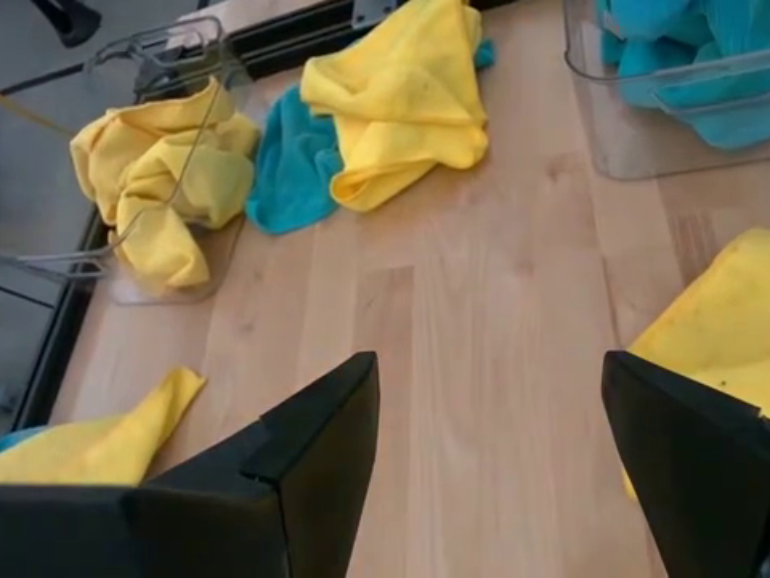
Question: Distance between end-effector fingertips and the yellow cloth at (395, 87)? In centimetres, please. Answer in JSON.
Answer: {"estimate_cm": 36.2}

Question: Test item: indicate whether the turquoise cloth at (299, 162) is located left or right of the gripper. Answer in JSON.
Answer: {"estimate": "left"}

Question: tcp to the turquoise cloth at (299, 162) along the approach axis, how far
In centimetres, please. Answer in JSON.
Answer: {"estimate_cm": 39.7}

